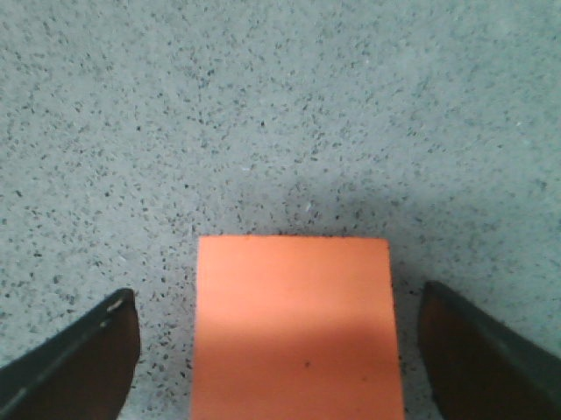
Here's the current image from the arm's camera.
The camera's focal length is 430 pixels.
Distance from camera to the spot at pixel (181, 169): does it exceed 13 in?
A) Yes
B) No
B) No
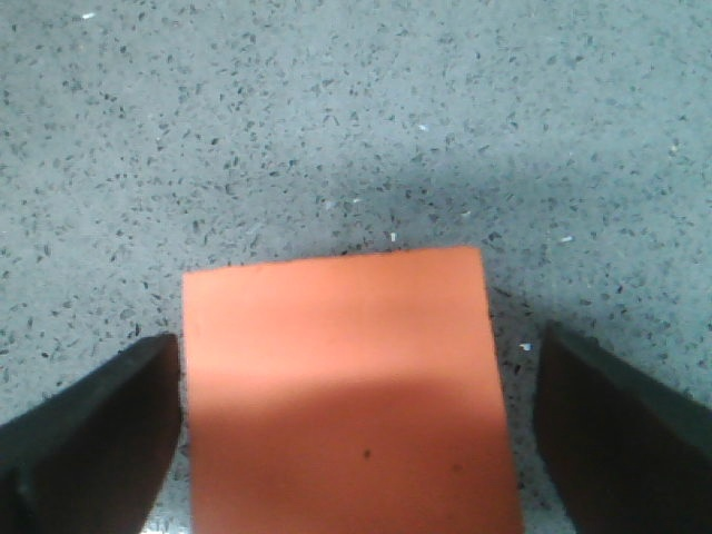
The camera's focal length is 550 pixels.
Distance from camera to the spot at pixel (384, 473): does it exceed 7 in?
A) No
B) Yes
A) No
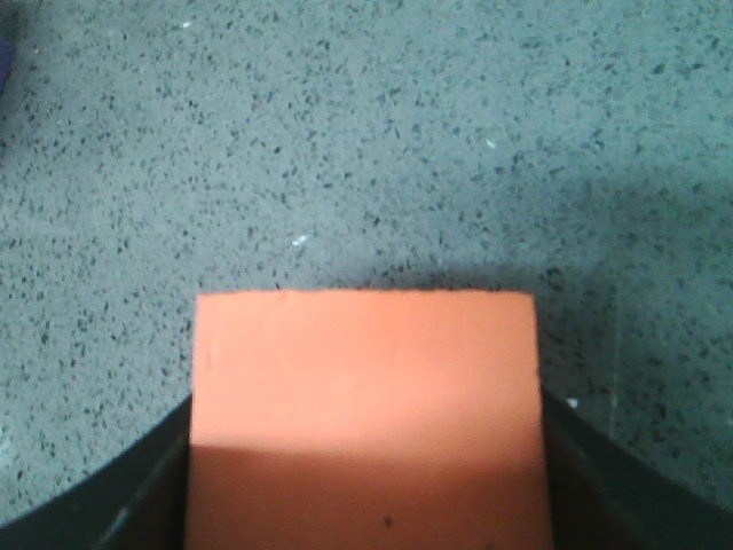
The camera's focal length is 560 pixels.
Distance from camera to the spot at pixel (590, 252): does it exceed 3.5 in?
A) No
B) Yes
B) Yes
